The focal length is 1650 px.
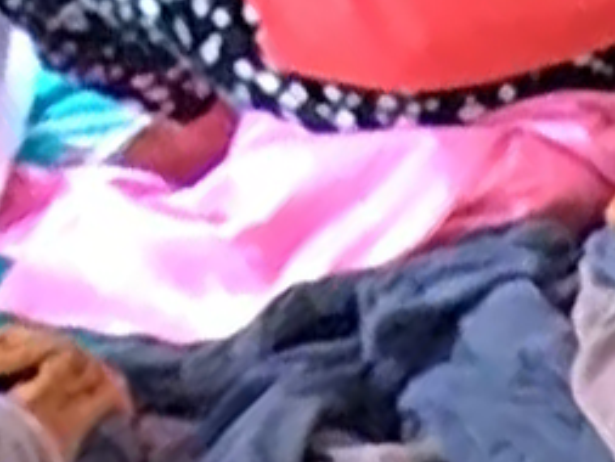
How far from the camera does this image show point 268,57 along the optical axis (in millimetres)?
1256

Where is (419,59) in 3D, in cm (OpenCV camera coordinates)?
(8.0, -12.3, 118.5)

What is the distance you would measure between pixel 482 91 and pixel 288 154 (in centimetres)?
16.7

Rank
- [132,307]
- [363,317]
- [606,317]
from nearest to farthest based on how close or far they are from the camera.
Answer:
[606,317] → [363,317] → [132,307]

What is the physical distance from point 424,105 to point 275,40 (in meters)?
0.121

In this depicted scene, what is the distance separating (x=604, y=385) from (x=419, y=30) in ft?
1.044

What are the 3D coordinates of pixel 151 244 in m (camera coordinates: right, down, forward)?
(-0.128, 0.011, 1.395)

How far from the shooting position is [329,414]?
113.8 cm

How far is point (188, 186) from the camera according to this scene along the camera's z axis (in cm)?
144.9

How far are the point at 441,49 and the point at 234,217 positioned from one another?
245 millimetres

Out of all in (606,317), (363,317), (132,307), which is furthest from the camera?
(132,307)

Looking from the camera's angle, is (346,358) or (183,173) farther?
(183,173)

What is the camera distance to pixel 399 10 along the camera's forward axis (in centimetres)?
118.9

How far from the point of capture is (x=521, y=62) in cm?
124.4

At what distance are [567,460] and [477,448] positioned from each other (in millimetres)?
75

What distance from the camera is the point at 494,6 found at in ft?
3.926

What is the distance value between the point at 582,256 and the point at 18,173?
597 millimetres

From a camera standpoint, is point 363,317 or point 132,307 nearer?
point 363,317

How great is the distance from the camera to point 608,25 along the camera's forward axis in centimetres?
127.6

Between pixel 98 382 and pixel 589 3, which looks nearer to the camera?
pixel 98 382

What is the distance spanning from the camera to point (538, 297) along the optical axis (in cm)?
109.2

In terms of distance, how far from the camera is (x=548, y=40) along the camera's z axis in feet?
4.082

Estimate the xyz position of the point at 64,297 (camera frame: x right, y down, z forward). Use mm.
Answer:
(-202, 56, 1419)
